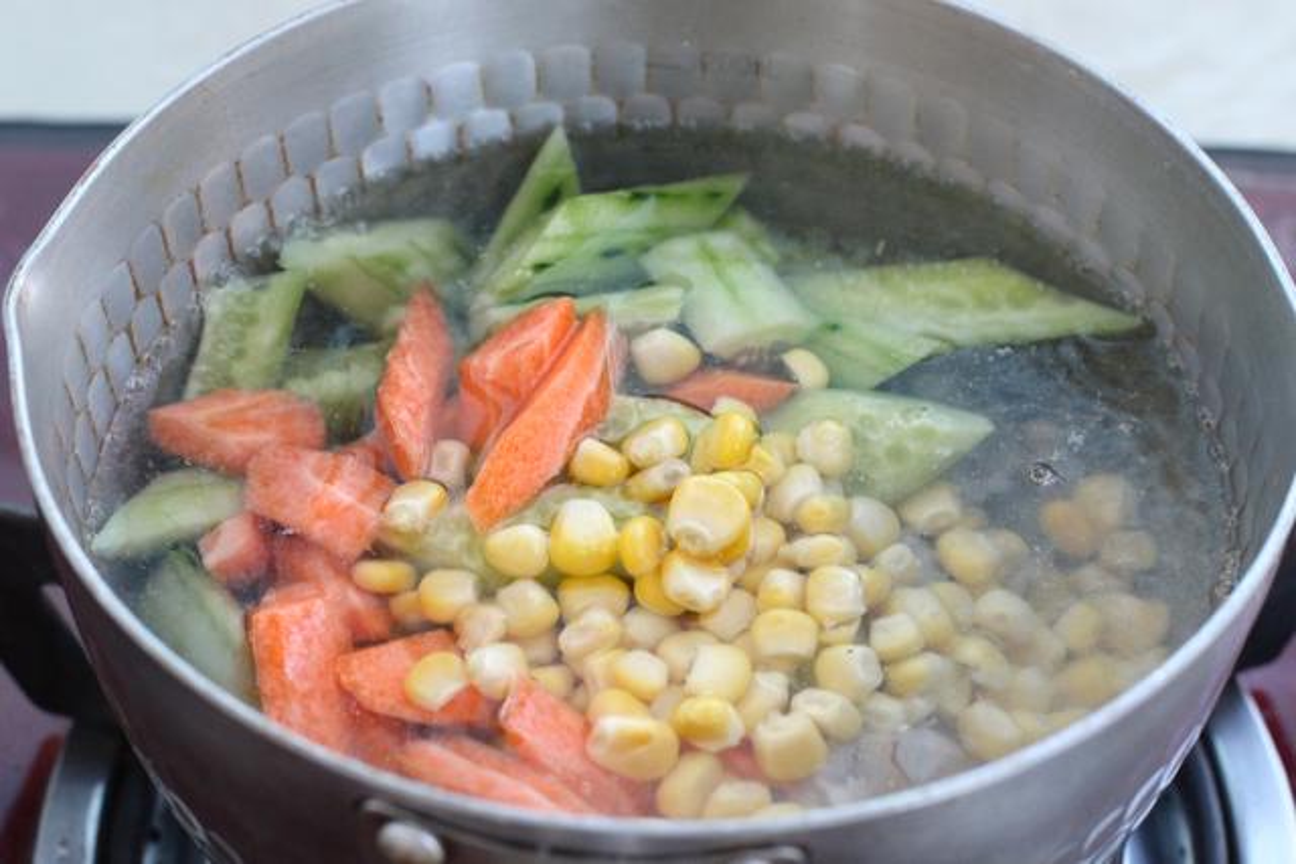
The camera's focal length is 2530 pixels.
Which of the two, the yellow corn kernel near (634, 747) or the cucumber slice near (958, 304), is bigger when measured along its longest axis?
The cucumber slice

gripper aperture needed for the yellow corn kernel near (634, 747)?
About 0.7 cm

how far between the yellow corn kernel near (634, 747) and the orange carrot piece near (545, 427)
About 5.7 cm

